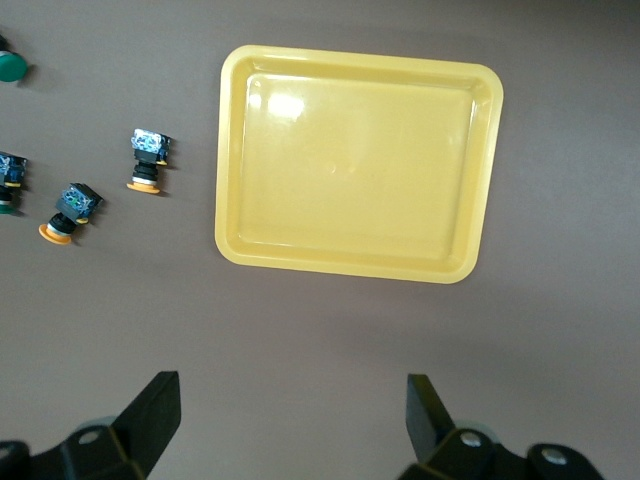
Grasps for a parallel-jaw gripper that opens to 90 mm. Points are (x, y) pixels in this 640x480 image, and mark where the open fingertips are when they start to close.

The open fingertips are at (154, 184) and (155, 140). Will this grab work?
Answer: No

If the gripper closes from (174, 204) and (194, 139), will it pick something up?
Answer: No

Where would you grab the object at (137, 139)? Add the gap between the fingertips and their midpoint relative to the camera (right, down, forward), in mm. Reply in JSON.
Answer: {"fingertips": [[142, 194], [159, 127]], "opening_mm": 90, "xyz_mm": [-223, -104, 501]}

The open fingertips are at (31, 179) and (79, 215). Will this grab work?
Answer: No

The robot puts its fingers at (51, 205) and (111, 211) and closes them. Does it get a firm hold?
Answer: Yes

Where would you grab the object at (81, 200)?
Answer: [[57, 191], [105, 227]]

